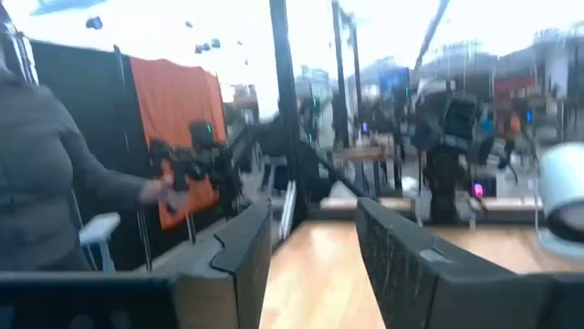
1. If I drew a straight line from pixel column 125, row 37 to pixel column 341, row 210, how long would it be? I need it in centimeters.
Roughly 279.4 centimeters
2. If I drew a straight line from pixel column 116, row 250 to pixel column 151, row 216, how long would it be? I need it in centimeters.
Roughly 40.1 centimeters
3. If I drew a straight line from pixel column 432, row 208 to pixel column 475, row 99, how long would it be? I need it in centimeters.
Roughly 29.2 centimeters
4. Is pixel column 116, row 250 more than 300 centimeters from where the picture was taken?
No
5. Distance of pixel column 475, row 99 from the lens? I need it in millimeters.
Roughly 514 millimeters
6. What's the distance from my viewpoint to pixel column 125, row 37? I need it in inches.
Roughly 105.1 inches
